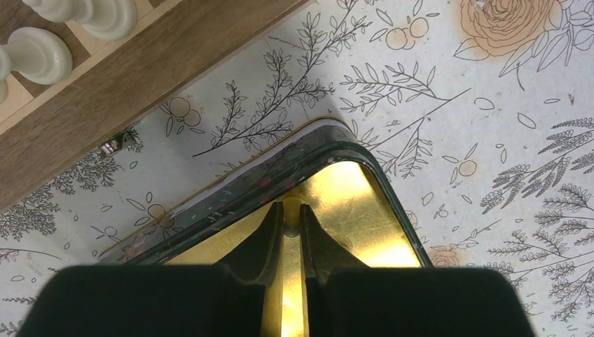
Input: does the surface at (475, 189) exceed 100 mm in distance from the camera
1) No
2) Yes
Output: 2) Yes
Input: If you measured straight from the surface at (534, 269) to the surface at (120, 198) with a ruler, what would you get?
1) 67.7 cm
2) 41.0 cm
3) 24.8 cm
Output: 3) 24.8 cm
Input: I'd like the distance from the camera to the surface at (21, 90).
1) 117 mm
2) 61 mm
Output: 1) 117 mm
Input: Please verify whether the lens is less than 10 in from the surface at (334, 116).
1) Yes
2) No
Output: 1) Yes
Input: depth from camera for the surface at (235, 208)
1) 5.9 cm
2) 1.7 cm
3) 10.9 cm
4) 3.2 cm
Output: 3) 10.9 cm
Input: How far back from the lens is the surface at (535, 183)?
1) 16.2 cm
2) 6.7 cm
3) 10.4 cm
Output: 1) 16.2 cm
